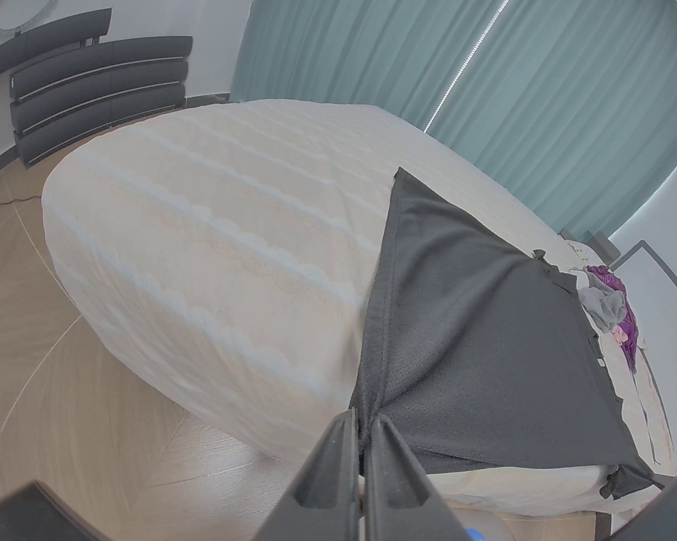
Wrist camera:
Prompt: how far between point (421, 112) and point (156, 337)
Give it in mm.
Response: Approx. 1787 mm

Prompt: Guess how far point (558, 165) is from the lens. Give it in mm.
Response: Approx. 1141 mm

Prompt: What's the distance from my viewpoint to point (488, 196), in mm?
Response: Approx. 709 mm

